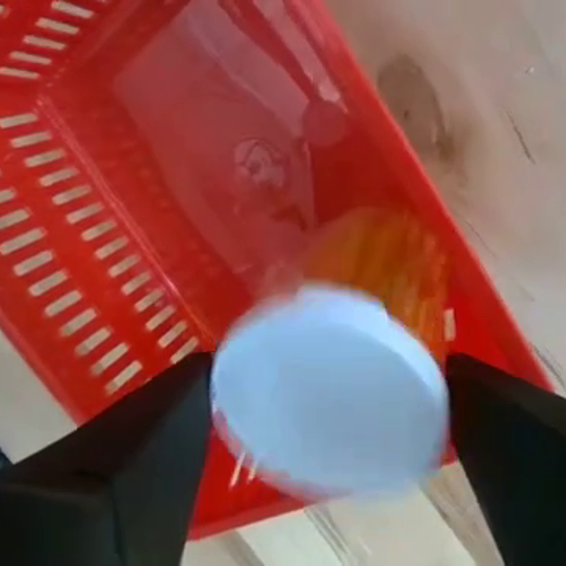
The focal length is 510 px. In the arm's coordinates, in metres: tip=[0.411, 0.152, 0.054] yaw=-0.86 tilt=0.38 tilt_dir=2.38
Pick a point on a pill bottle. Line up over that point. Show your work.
Pill bottle: pixel (329, 390)
Going straight down, the gripper lands at: (336, 371)
Gap right in the image ≈ 0.003 m
Gap up in the image ≈ 0.004 m
Image right, in the arm's axes = (cos(yaw), sin(yaw)) = (cos(-0.86), sin(-0.86)) = (0.652, -0.758)
Image up, in the arm's axes = (-sin(yaw), cos(yaw)) = (0.758, 0.652)
Move = gap right × image right + gap up × image up = 0.003 × (0.652, -0.758) + 0.004 × (0.758, 0.652) = (0.005, 0.000) m
Goal = tip + move = (0.411, 0.152) + (0.005, 0.000) = (0.416, 0.152) m
Distance to move = √(0.005² + 0.000²) = 0.005 m
Lined up before moving (within 0.02 m)? 0.005 < 0.02, so yes
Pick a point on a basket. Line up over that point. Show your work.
Basket: pixel (58, 236)
Going straight down, the gripper lands at: (336, 371)
Gap right in the image ≈ -0.095 m
Gap up in the image ≈ 0.013 m
Image right, in the arm's axes = (cos(yaw), sin(yaw)) = (cos(-0.86), sin(-0.86)) = (0.652, -0.758)
Image up, in the arm's axes = (-sin(yaw), cos(yaw)) = (0.758, 0.652)
Move = gap right × image right + gap up × image up = -0.095 × (0.652, -0.758) + 0.013 × (0.758, 0.652) = (-0.052, 0.080) m
Goal = tip + move = (0.411, 0.152) + (-0.052, 0.080) = (0.359, 0.232) m
Distance to move = √((-0.052)² + 0.080²) = 0.095 m
Lined up before moving (within 0.02 m)? 0.095 ≥ 0.02, so no
